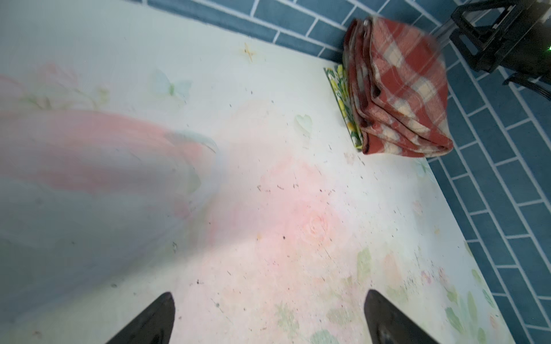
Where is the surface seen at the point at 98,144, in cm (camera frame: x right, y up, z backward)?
(-14.5, 3.3, -16.3)

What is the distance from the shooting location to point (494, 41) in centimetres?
30.8

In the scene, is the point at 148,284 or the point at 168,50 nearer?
the point at 148,284

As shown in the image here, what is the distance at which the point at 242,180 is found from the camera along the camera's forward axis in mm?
221

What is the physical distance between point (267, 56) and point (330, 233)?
0.897 feet

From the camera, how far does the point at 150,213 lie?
167mm

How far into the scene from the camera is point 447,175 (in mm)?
529

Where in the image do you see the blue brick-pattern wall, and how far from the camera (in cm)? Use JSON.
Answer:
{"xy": [491, 178], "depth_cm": 46.3}

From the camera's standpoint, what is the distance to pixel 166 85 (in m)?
0.210

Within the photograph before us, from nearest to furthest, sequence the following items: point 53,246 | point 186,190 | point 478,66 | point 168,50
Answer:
point 53,246, point 186,190, point 168,50, point 478,66

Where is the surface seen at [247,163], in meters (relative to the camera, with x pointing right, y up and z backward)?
(-0.027, 0.024, -0.231)

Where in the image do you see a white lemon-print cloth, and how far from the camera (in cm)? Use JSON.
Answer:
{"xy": [343, 95], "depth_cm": 39.1}

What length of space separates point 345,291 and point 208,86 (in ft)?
0.973

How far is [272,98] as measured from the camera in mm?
288

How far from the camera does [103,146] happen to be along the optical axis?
164 millimetres

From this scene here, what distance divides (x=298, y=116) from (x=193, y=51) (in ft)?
0.541

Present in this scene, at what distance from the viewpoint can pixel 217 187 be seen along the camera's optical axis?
0.203 meters

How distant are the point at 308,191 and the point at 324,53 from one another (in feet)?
1.182

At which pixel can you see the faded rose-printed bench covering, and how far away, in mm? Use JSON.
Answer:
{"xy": [268, 149], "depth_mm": 255}

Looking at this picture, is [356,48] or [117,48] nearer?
[117,48]
